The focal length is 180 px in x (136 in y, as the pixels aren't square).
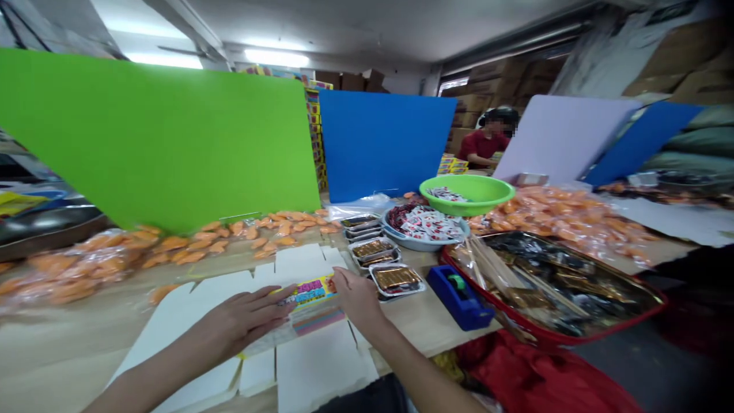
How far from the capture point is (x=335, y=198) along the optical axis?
924 millimetres

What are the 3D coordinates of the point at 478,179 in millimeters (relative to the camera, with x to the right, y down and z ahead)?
(482, -158, 814)

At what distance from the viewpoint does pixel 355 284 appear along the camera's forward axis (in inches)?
11.12

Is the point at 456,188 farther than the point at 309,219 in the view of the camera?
Yes

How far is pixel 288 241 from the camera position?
607mm

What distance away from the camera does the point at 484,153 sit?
6.564 feet

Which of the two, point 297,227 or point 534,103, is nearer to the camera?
point 297,227

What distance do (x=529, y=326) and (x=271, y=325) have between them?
44.4cm

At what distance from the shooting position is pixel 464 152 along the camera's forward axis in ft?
6.367

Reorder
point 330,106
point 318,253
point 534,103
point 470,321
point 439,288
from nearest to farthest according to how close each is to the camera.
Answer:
point 470,321, point 439,288, point 318,253, point 330,106, point 534,103

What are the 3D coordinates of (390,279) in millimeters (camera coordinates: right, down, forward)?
(56, 233, 434)

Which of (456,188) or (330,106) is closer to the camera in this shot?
(330,106)

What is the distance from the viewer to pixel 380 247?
520 millimetres

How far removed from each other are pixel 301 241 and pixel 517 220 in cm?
81.7

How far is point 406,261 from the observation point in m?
0.566

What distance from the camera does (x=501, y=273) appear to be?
0.495 metres

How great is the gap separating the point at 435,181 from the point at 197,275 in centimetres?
91.6

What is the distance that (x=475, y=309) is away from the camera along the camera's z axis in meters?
0.365

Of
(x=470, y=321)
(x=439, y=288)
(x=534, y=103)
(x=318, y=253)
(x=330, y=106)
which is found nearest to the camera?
(x=470, y=321)

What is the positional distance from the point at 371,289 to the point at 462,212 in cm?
53.7

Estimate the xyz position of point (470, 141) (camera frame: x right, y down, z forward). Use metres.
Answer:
(0.967, -0.804, 1.747)

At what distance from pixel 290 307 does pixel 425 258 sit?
1.434 feet

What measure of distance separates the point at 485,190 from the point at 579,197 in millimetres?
350
